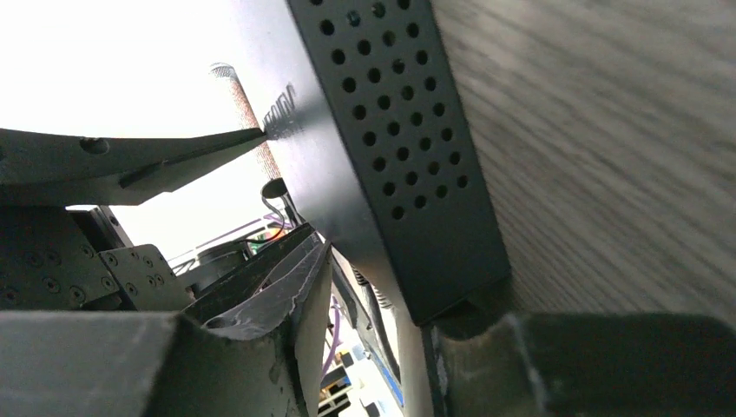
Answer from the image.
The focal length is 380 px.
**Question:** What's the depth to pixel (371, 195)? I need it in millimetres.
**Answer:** 73 mm

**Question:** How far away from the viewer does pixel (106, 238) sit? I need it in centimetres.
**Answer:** 18.0 cm

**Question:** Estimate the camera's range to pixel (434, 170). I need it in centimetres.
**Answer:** 7.4 cm

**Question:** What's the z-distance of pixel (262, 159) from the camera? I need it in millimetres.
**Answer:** 449 mm

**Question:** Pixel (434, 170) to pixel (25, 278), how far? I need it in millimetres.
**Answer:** 125 mm

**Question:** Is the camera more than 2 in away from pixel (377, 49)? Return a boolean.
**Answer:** True

